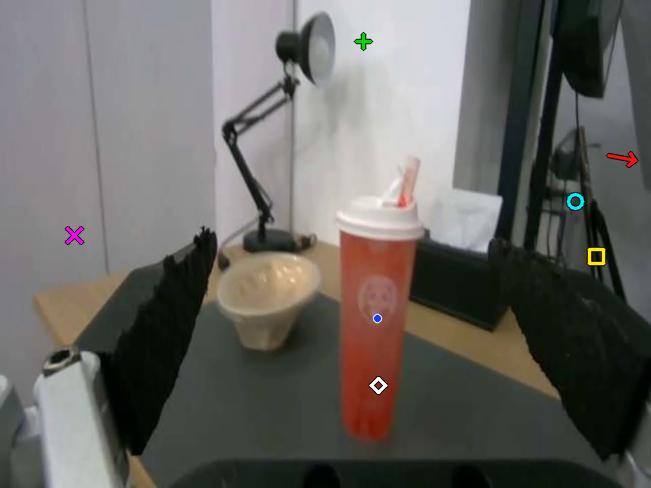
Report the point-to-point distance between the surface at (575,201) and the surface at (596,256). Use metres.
0.31
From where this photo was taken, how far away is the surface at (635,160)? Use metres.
2.14
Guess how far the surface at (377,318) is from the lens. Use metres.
0.31
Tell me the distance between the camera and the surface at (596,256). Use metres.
2.04
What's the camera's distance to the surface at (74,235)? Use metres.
0.99
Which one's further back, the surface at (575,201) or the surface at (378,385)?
surface at (575,201)
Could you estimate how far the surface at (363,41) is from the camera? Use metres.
0.88
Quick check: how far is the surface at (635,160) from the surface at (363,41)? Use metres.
2.31
